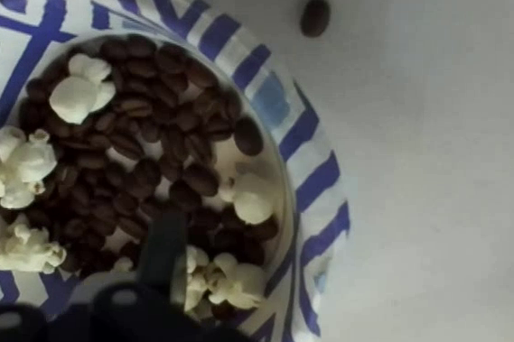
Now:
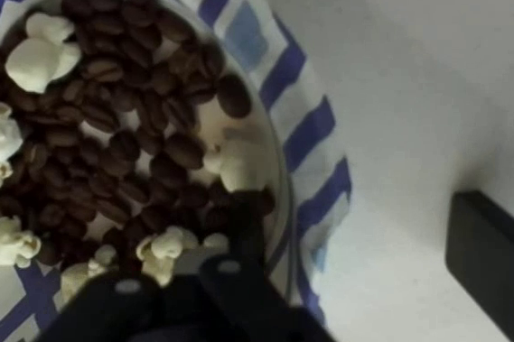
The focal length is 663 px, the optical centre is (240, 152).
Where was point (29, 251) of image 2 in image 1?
[56, 260]
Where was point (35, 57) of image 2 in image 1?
[77, 94]
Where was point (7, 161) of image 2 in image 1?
[42, 180]
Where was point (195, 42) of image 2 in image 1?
[218, 89]
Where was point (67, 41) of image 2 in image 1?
[104, 81]
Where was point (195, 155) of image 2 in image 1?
[210, 184]
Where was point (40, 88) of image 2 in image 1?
[79, 121]
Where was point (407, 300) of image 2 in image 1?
[388, 316]
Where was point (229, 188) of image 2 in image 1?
[241, 216]
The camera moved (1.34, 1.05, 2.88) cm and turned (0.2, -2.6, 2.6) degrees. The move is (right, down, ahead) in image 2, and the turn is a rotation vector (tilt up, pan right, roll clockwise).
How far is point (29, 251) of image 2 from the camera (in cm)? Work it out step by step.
Same point in image 1: (56, 260)
Lens distortion: small
Without the rotation = (56, 260) rotated by (-0.2, 2.6, -2.6) degrees = (93, 269)
Disparity in x = 93 - 29 = 64 px
Pixels from centre = 93 - 240 = -147 px
Depth = (focal length × move right - pixels from centre × move ahead) / disparity = (663 × 1.34 - (-147) × 2.88) / 64 = (888.42 - (-423.36)) / 64 = 1311.78 / 64 = 20.5 cm
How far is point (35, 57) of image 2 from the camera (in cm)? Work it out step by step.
Same point in image 1: (77, 94)
Lens distortion: small
Without the rotation = (77, 94) rotated by (-0.2, 2.6, -2.6) degrees = (106, 104)
Disparity in x = 106 - 35 = 71 px
Pixels from centre = 106 - 240 = -134 px
Depth = (focal length × move right - pixels from centre × move ahead) / disparity = (663 × 1.34 - (-134) × 2.88) / 71 = (888.42 - (-385.92)) / 71 = 1274.34 / 71 = 17.9 cm
